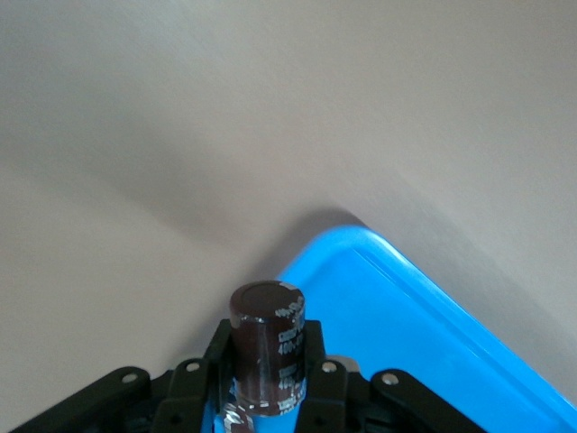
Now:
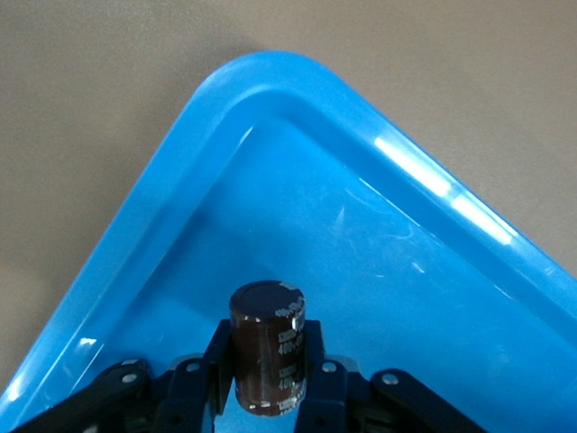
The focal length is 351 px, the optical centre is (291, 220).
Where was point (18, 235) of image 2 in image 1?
[184, 299]
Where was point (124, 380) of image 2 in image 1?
on the gripper
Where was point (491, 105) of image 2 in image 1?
[470, 245]
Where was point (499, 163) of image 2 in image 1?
[473, 277]
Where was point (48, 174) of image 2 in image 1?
[209, 266]
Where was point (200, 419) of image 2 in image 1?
on the gripper
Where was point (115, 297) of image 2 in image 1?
hidden
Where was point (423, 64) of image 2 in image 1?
[432, 222]
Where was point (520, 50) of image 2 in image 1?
[487, 219]
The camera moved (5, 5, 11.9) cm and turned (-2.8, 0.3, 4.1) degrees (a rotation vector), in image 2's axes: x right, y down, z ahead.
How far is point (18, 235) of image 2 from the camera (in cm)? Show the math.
In image 1: (184, 299)
Lens distortion: small
Without the rotation = (184, 299) rotated by (2.8, -0.3, -4.1) degrees = (188, 289)
Parallax in x = 188 - 18 = 170 px
Pixels from centre = 188 - 291 = -103 px
Depth = (focal length * move right - pixels from centre * move ahead) / parallax = (351 * 5 - (-103) * 11.9) / 170 = (1755 - (-1225.7)) / 170 = 2980.7 / 170 = 17.5 cm
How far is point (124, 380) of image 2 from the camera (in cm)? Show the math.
In image 1: it moves with the camera, so can't triangulate
Depth ~ 10.8 cm
